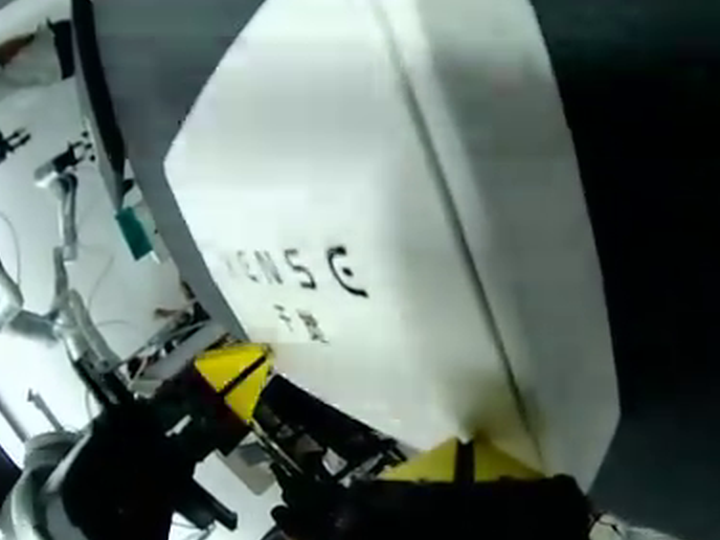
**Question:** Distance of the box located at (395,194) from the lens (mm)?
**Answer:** 71 mm

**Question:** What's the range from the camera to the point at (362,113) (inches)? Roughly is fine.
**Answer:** 3 in

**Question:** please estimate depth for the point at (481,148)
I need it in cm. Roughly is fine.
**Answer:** 6 cm

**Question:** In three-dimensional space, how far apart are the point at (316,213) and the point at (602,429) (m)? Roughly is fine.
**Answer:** 0.10 m

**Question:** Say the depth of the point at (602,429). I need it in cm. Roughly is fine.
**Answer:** 10 cm

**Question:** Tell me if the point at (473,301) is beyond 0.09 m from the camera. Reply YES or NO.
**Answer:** NO

